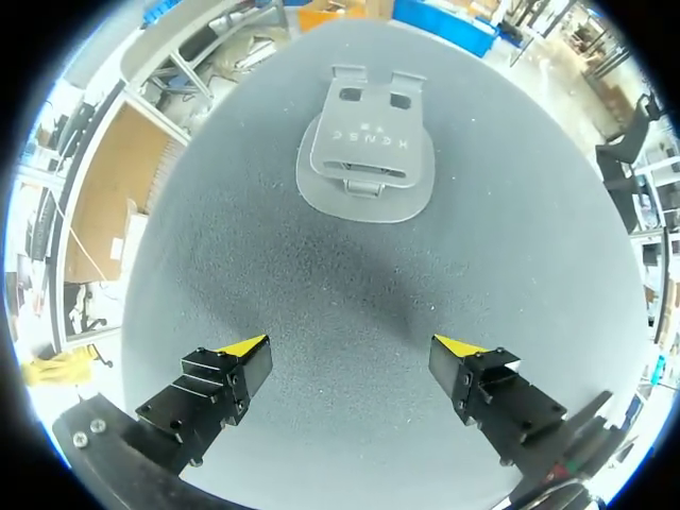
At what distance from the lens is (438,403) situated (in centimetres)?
12.4

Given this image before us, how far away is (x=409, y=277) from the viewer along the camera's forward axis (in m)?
0.13

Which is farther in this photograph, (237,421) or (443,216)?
(443,216)

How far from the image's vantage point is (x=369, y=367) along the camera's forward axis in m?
0.12

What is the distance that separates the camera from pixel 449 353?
0.271ft

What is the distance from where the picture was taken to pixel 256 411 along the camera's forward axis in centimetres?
12.3

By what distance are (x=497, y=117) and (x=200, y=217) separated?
0.25 metres

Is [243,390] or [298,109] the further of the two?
[298,109]

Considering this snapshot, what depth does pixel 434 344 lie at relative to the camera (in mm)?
100

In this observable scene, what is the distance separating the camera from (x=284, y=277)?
0.13 m

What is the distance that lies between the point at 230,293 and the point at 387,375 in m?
0.11

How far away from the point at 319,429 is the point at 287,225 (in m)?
0.14

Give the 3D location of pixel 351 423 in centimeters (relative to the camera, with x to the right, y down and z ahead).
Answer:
(0.1, 10.9, 12.3)

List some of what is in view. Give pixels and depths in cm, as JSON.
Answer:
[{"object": "grey metal phone stand", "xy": [367, 159], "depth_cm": 10.6}]

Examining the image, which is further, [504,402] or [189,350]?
[189,350]

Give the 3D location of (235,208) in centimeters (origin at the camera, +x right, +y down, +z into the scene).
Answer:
(-7.4, -3.5, 12.8)

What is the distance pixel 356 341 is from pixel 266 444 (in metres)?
0.12

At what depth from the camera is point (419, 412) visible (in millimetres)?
124
